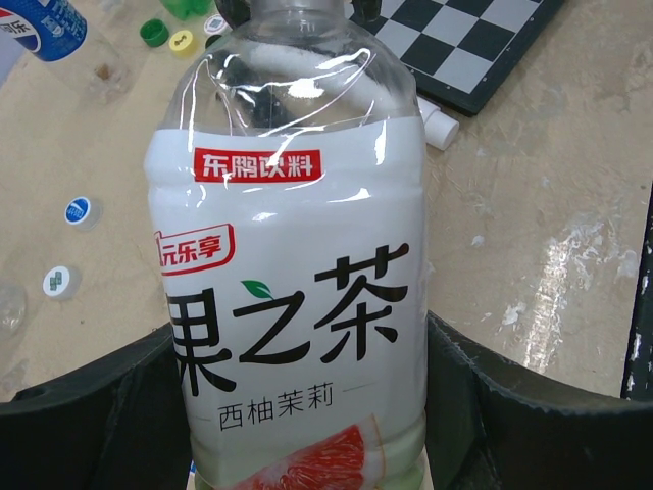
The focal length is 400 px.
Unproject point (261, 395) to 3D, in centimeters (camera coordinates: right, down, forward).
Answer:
(-1.7, 3.5, 9.3)

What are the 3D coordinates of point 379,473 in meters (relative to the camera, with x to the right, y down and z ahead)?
(0.012, 0.059, 0.103)

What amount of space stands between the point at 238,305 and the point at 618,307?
280 mm

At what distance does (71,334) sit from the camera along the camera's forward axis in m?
0.352

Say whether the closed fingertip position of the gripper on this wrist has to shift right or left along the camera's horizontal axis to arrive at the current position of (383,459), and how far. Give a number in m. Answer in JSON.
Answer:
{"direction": "right", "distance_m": 0.021}

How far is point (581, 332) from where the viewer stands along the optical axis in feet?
0.873

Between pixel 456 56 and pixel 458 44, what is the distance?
0.013 m

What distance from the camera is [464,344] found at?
103 mm

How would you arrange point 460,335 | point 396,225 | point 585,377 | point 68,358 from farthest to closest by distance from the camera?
point 68,358
point 585,377
point 460,335
point 396,225

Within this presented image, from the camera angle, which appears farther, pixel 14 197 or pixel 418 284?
pixel 14 197

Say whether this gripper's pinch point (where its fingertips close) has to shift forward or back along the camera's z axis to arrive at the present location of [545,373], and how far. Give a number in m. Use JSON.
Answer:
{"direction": "forward", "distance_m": 0.113}

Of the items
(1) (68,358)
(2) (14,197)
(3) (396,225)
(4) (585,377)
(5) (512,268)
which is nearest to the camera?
(3) (396,225)

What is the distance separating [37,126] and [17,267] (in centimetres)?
17.5

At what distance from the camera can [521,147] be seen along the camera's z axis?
12.54 inches

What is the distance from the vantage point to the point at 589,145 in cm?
30.7

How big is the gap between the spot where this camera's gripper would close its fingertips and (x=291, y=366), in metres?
0.056

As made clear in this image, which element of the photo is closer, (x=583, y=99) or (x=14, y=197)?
(x=583, y=99)

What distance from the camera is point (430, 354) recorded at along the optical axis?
0.371 ft

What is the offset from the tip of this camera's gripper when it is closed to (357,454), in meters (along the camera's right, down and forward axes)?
(0.014, 0.028, -0.048)

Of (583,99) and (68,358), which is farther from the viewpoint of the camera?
(68,358)

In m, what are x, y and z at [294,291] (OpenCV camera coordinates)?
(-0.009, 0.010, 0.088)

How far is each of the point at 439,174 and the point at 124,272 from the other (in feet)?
0.957

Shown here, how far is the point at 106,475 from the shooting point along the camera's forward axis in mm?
75

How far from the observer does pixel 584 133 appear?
31.1 centimetres

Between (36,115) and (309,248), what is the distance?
1.741 feet

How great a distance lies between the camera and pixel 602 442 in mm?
46

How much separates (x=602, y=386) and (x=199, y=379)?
26.6cm
